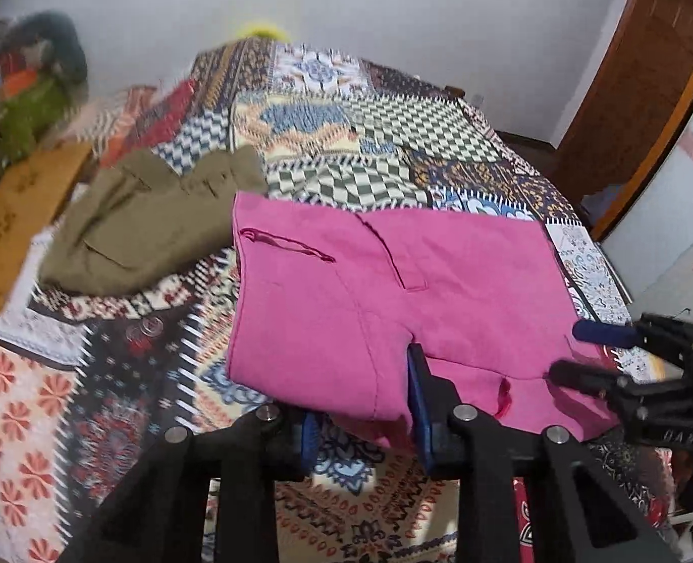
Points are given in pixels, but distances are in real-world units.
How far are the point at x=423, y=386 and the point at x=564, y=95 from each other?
97.3 inches.
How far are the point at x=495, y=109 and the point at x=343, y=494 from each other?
83.8 inches.
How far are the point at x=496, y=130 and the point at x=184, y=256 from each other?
84.4 inches.
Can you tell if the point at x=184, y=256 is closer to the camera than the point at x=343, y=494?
No.
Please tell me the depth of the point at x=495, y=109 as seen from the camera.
63.0 inches.
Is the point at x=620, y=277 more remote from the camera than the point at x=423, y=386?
Yes.
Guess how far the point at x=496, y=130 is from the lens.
68.7 inches.
